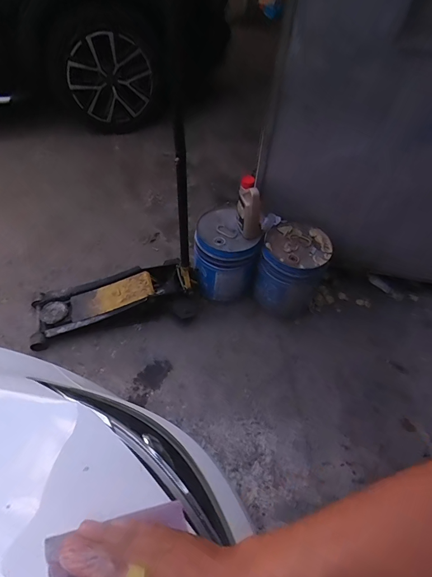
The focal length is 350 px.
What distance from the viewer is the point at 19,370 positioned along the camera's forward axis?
0.55 m

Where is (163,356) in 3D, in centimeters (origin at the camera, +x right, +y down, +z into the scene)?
(-21.1, 27.2, 141.7)

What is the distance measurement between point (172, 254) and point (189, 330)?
60.0cm

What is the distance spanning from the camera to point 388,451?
1.39 metres

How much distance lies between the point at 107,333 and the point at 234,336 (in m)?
0.53

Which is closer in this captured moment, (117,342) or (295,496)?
(295,496)

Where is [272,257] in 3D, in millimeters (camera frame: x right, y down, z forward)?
(220, -120, 1362)

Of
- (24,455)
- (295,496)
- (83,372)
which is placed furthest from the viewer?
(83,372)

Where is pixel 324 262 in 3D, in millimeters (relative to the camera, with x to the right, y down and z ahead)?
(409, -98, 1323)

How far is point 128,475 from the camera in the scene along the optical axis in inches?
15.71

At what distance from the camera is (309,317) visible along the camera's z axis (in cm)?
159.8

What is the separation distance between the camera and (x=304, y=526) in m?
0.30

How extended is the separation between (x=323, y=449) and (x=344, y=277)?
885 mm

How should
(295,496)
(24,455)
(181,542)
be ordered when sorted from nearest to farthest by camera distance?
(181,542) < (24,455) < (295,496)

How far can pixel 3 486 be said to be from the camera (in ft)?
1.13

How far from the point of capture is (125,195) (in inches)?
85.16

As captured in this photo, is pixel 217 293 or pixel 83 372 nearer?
pixel 83 372

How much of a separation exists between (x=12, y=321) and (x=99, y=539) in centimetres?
136.8

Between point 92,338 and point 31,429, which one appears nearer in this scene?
point 31,429

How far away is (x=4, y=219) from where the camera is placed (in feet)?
5.98

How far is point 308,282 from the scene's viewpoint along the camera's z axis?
1.40m

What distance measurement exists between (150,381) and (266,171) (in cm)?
110.4

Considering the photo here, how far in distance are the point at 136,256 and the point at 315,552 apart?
5.316 ft
